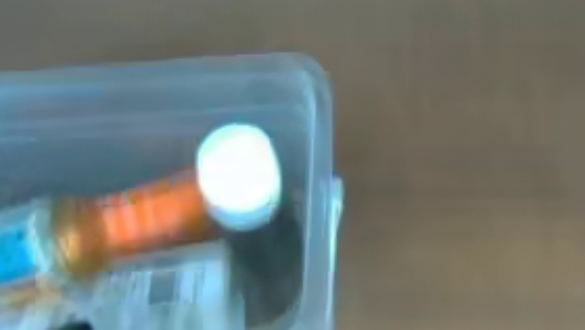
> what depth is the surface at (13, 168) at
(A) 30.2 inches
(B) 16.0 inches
(B)
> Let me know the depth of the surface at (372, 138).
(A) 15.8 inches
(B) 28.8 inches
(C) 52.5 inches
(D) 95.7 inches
(A)
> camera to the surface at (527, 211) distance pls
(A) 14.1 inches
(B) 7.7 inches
(A)
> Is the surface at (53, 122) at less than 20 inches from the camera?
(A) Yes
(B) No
(A)
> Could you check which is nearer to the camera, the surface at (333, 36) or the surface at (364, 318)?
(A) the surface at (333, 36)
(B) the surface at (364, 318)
(B)
